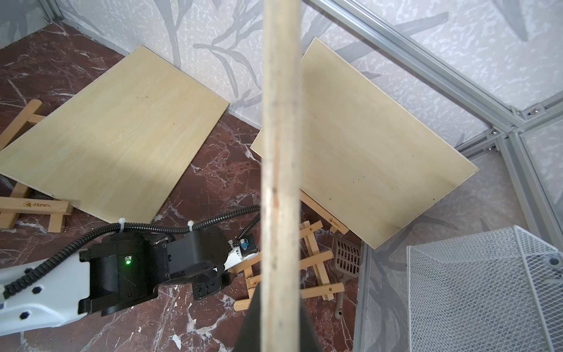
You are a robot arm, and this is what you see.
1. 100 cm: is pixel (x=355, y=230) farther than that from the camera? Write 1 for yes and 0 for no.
0
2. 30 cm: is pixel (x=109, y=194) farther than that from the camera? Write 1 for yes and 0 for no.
1
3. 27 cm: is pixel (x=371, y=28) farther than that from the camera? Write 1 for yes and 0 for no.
1
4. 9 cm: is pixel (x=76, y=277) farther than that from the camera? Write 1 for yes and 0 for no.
1
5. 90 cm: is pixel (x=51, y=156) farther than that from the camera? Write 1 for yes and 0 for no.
0
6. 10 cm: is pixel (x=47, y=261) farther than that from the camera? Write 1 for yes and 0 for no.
1
